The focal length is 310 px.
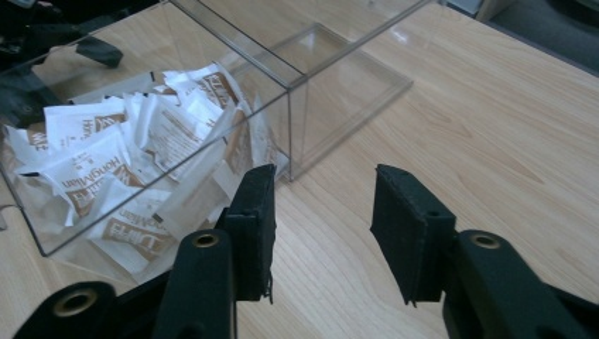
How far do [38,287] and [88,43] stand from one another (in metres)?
0.240

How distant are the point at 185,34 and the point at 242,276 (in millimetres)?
239

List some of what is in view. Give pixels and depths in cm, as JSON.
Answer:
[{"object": "sachets", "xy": [106, 157], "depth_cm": 19.9}]

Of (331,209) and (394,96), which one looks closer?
(331,209)

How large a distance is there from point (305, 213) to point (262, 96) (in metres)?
0.102

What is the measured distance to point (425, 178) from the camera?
27.6 cm

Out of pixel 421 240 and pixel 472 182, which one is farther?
pixel 472 182

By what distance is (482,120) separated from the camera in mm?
315

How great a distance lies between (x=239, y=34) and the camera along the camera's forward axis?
213mm

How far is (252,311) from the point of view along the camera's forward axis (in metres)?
0.216

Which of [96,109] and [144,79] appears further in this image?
[144,79]

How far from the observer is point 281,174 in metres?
0.271

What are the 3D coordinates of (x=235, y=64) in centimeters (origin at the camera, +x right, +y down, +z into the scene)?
(-4.5, -7.4, 21.8)

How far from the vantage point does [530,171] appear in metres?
0.281

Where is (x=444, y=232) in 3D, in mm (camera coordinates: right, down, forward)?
(33, 14, 70)

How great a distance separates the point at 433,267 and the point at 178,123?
0.653 feet

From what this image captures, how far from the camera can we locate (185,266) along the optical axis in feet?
0.200

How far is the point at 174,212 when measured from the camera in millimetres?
190
